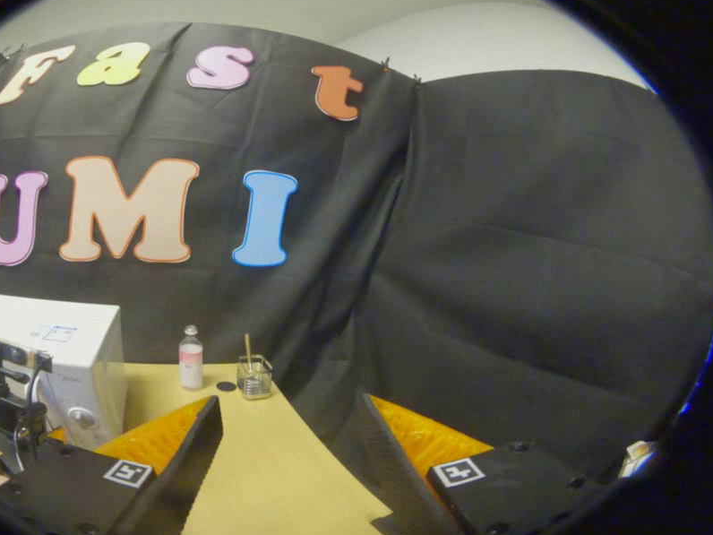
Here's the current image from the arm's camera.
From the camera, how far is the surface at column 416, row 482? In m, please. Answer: 0.065
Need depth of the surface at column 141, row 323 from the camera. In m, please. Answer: 0.602
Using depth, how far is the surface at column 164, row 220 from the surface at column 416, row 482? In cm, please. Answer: 77.5
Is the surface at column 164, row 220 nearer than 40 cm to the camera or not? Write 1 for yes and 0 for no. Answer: 0
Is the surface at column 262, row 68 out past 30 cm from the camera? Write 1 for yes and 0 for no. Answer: 1
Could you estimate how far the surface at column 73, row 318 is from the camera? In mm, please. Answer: 326
